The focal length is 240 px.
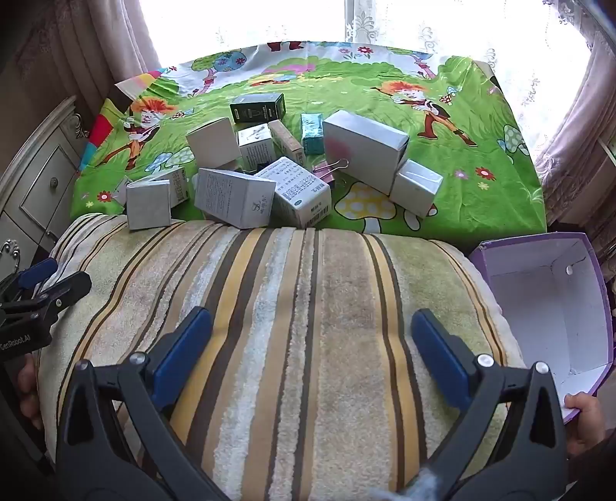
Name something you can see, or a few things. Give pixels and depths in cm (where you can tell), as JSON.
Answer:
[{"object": "black box", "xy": [257, 107], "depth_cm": 32.4}, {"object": "green cartoon cloth", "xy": [481, 127], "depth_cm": 31.4}, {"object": "smaller grey box", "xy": [148, 204], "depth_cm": 17.4}, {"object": "binder clip", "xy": [330, 167], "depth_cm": 24.6}, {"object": "open purple bin", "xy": [554, 300]}]

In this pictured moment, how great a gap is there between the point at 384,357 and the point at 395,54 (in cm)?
74.0

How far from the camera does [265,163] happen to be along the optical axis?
0.253 meters

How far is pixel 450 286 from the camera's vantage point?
12.6cm

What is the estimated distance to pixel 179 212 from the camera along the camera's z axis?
254 millimetres

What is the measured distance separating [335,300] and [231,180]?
13.5cm

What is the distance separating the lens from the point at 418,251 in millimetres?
157

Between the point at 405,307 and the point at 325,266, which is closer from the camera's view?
the point at 405,307

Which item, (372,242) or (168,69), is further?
(168,69)

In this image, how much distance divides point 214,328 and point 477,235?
0.875 ft

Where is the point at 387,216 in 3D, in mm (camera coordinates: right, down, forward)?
(79, -24, 236)

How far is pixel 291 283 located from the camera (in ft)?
0.391

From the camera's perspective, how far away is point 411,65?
1.560 ft

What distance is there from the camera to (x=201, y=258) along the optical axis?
13.9 centimetres

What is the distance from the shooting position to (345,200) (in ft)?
0.817

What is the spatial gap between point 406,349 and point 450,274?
74 millimetres

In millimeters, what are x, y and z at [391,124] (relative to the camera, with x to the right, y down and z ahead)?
(127, -184, 332)

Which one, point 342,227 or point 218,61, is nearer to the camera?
point 342,227
